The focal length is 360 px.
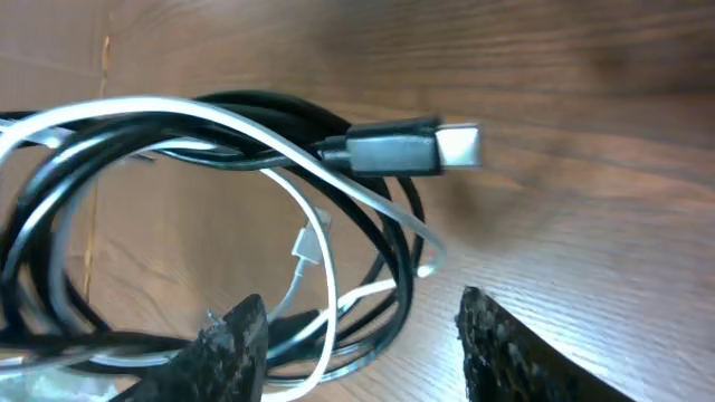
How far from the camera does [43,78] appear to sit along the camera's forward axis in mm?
696

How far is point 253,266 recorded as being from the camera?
14.85 inches

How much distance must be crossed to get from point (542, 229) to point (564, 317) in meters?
0.047

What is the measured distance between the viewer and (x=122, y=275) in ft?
2.127

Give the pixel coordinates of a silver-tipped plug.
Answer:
[419, 147]

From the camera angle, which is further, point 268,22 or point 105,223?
point 105,223

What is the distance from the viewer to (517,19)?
210mm

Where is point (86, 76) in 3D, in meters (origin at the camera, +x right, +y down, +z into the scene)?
(-0.553, -0.254, 0.742)

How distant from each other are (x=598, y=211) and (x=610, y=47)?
0.271 ft

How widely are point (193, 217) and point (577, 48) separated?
440 mm

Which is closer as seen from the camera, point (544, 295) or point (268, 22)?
point (544, 295)

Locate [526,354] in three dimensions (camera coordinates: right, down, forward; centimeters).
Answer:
(3.1, 2.7, 6.4)

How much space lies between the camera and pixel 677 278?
161 millimetres

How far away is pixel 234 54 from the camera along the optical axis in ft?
1.364

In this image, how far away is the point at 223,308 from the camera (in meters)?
0.414

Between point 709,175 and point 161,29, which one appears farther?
point 161,29

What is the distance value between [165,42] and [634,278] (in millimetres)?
631

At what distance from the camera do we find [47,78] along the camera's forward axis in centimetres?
70.1
